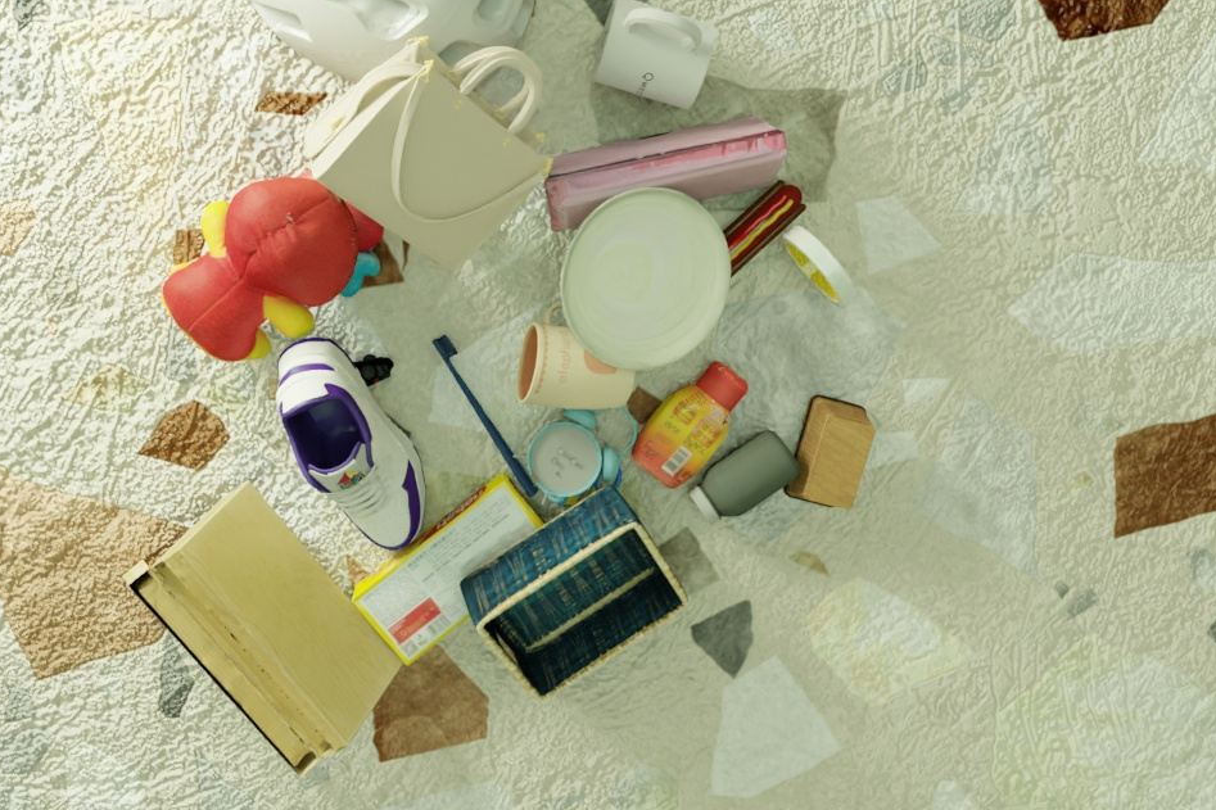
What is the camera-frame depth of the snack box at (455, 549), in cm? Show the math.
Opposite edges: (376, 631), (533, 508)
Real span across the line of sight ≈ 20.3 cm
Span in pixels = sqrt((533 - 376)^2 + (631 - 508)^2) = 199 px
Focal length ≈ 1180 px
Distance from the camera = focal length * real span / span in pixels = 1180 * 20.3 / 199 = 120.4 cm
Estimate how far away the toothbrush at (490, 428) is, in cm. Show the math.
Opposite edges: (438, 336), (531, 497)
Real span across the line of sight ≈ 18.9 cm
Span in pixels = sqrt((531 - 438)^2 + (497 - 336)^2) = 186 px
Distance from the camera = focal length * real span / span in pixels = 1180 * 18.9 / 186 = 119.9 cm
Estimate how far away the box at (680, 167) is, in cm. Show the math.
Opposite edges: (545, 196), (786, 144)
Real span across the line of sight ≈ 23.9 cm
Span in pixels = sqrt((786 - 545)^2 + (196 - 144)^2) = 247 px
Distance from the camera = focal length * real span / span in pixels = 1180 * 23.9 / 247 = 114.2 cm
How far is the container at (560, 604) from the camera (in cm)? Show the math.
Opposite edges: (490, 646), (652, 538)
Real span across the line of sight ≈ 19.3 cm
Span in pixels = sqrt((652 - 490)^2 + (646 - 538)^2) = 195 px
Distance from the camera = focal length * real span / span in pixels = 1180 * 19.3 / 195 = 116.8 cm
